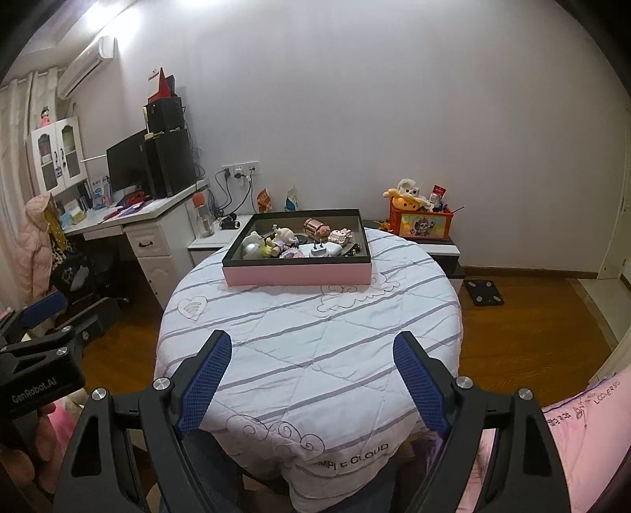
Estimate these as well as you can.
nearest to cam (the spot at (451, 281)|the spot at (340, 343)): spot at (340, 343)
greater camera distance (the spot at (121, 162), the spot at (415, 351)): spot at (121, 162)
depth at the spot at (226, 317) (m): 0.400
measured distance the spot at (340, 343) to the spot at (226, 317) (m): 0.200
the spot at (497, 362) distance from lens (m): 0.930
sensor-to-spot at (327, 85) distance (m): 1.037
